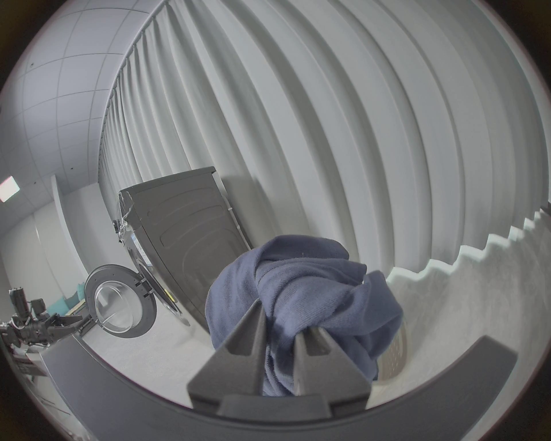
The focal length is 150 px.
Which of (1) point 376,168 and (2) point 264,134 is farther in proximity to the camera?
(2) point 264,134

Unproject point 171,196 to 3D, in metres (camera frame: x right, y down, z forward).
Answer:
(-0.359, -0.081, 0.443)

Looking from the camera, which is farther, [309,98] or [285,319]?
[309,98]

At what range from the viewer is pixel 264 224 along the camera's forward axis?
838 millimetres

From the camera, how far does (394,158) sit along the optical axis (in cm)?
47.0

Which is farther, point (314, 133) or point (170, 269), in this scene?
point (314, 133)

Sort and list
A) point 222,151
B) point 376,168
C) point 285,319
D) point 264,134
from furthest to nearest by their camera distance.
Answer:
point 222,151 → point 264,134 → point 376,168 → point 285,319

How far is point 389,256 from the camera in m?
0.620

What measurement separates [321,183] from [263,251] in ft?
1.813

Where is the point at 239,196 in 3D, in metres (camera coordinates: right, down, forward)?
(-0.195, -0.126, 0.780)

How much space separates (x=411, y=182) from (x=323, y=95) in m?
0.486

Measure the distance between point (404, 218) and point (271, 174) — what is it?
63.6 centimetres

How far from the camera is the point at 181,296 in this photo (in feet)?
1.288

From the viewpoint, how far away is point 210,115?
66.7 centimetres

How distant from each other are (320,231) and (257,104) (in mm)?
703

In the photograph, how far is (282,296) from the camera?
0.073 m

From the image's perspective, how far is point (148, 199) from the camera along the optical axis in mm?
371

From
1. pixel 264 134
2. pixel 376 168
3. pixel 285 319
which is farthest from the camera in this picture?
pixel 264 134

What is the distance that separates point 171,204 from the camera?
439 mm

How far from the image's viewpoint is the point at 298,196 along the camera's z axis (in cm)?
73.7

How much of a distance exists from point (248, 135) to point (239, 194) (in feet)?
0.988

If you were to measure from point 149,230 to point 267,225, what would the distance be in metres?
0.588

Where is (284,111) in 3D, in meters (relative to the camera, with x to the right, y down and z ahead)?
(0.033, -0.453, 0.537)
